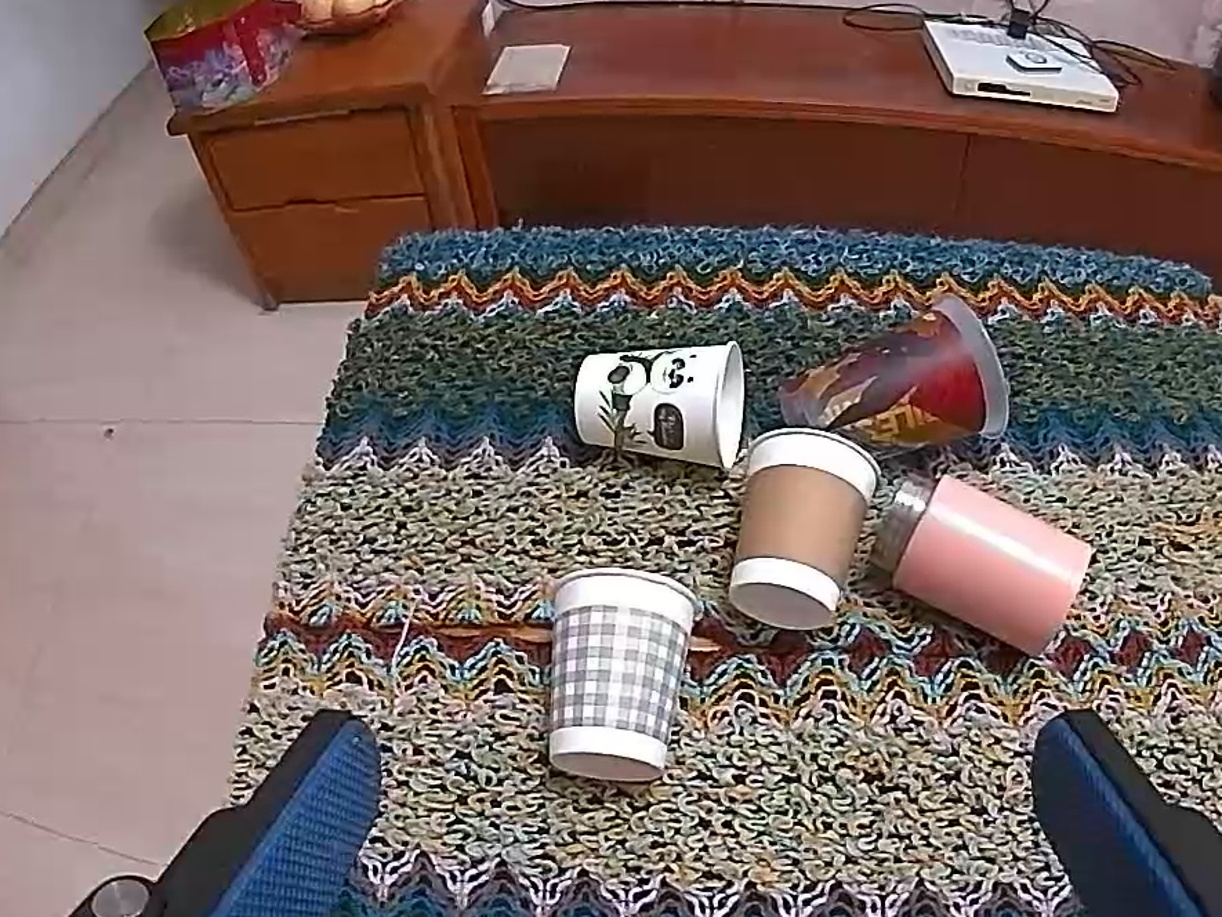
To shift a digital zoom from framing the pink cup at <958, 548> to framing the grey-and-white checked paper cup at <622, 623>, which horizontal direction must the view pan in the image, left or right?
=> left
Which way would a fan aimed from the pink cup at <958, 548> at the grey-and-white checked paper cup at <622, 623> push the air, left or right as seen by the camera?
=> left
